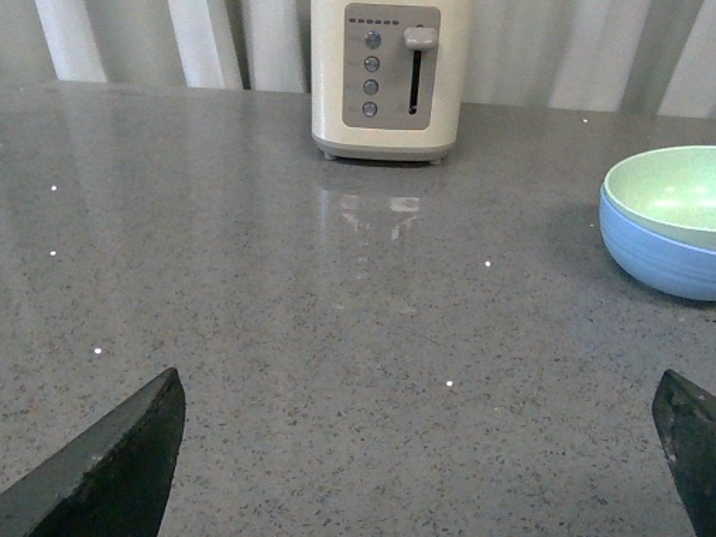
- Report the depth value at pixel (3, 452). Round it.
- I'd estimate 26 centimetres.
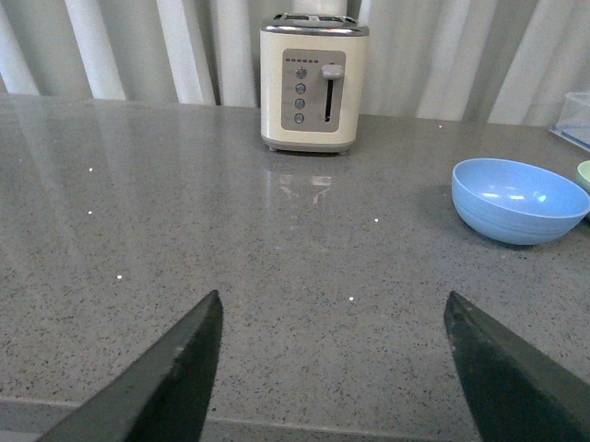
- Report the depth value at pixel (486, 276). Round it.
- I'd estimate 34 centimetres.
